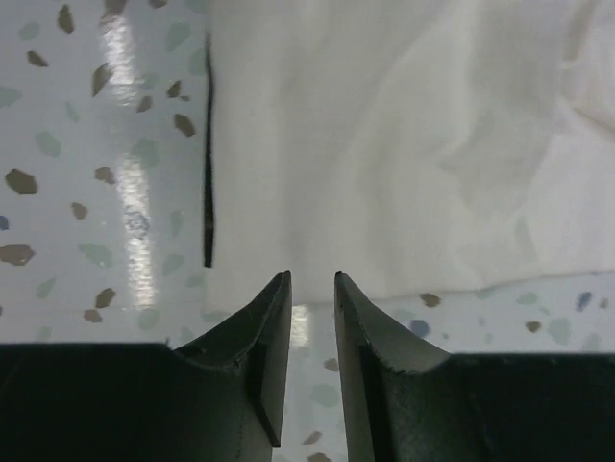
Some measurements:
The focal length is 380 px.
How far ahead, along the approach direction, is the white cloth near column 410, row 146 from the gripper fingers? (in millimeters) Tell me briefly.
Something like 109 mm.
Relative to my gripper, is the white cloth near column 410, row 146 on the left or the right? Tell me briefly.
Should be right.
